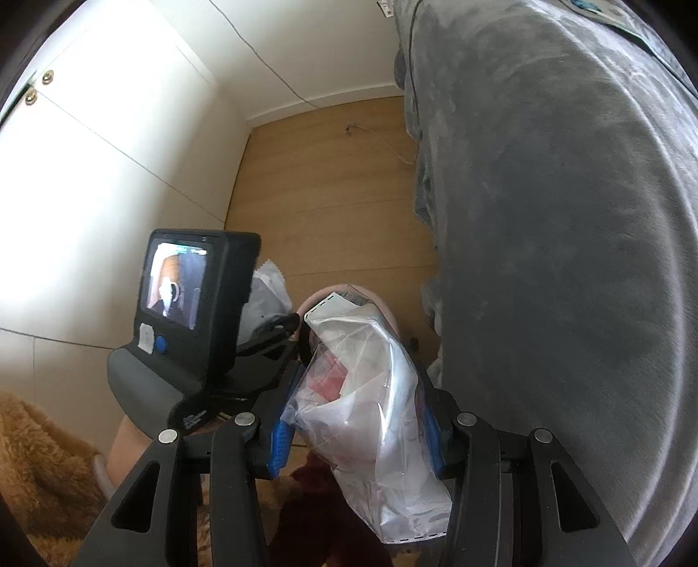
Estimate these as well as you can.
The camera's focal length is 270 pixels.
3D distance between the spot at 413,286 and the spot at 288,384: 59.2 cm
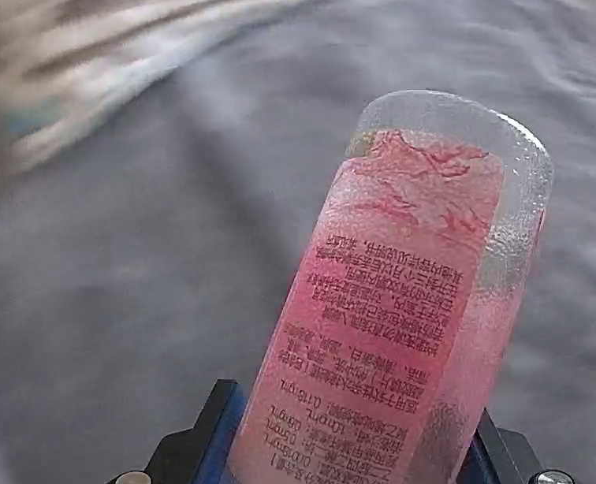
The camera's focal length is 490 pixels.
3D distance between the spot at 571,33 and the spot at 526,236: 50.8 cm
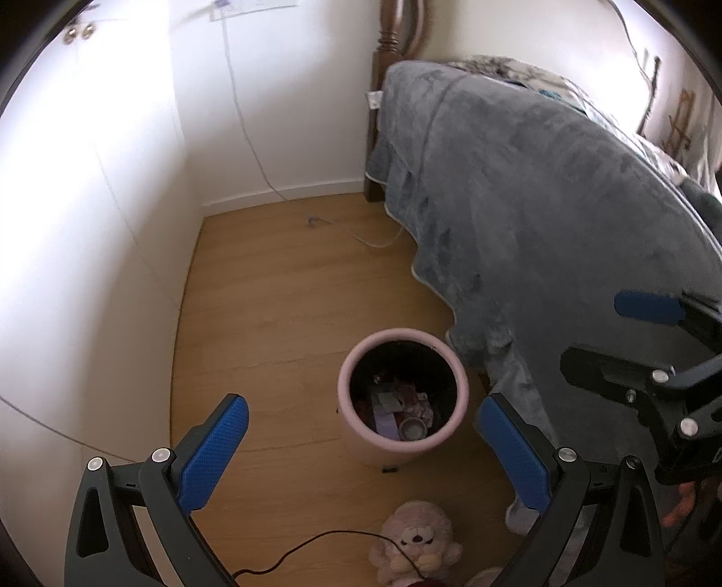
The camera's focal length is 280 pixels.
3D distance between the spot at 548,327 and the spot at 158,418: 69.8 cm
